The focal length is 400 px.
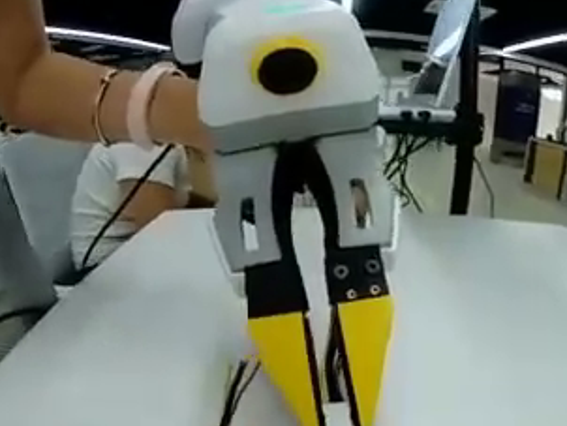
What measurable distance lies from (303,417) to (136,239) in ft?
1.330

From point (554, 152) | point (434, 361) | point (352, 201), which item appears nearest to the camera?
point (352, 201)

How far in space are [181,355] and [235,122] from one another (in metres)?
0.163

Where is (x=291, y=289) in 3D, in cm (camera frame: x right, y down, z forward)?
(0.3, 3.0, 15.1)

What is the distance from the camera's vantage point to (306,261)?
383 millimetres

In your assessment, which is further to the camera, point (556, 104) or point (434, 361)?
point (556, 104)

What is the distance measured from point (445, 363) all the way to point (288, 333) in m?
0.140

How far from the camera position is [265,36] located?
13.7 centimetres

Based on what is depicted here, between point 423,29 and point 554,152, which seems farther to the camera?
point 423,29

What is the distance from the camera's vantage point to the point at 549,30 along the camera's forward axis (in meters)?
4.196

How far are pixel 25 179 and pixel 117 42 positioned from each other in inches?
212.31

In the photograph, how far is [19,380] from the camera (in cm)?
21.7

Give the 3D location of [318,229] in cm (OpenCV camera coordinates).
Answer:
(4.2, 2.0, 47.6)

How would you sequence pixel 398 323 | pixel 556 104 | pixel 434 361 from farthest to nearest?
pixel 556 104 > pixel 398 323 > pixel 434 361

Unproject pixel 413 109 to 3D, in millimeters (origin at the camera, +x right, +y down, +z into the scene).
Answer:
(173, -149, 516)

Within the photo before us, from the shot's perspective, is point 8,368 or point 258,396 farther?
point 8,368

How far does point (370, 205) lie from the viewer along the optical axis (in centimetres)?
16.4

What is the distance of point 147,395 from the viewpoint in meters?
0.208

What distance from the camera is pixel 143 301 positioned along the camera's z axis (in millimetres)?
321

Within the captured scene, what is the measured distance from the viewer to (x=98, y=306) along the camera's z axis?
314mm

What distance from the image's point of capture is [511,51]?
16.818 ft

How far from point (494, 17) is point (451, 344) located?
5729mm

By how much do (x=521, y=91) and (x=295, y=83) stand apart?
236.98 inches
